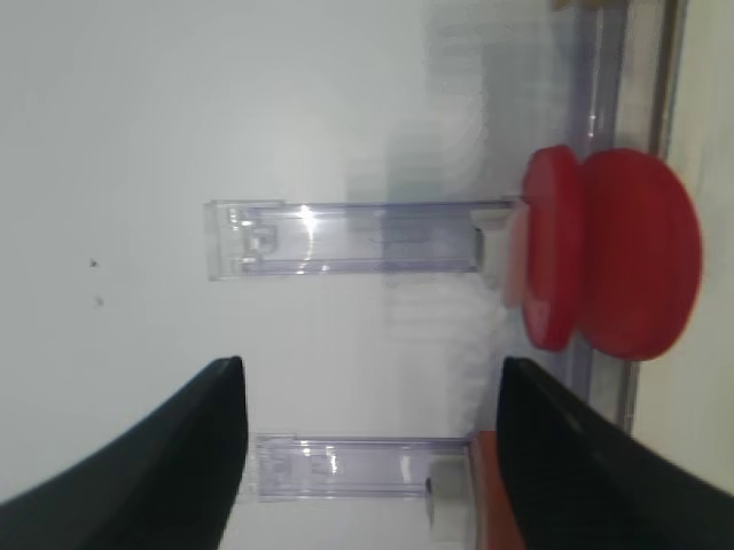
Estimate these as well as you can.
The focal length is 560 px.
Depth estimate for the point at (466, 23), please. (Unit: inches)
9.7
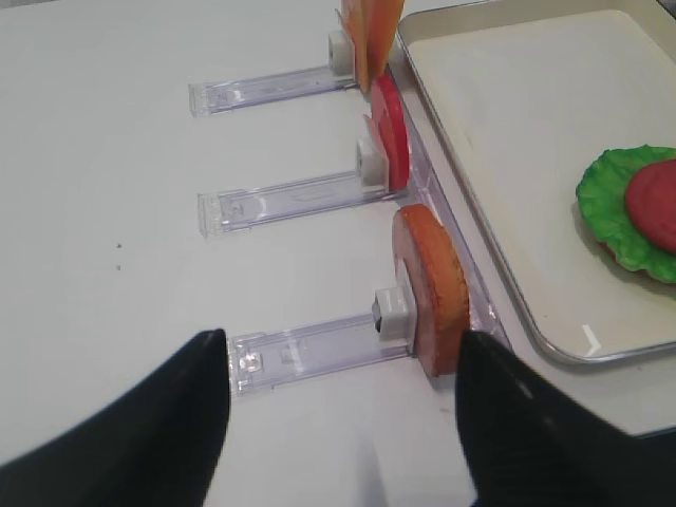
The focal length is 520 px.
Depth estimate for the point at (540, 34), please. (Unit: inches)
19.6
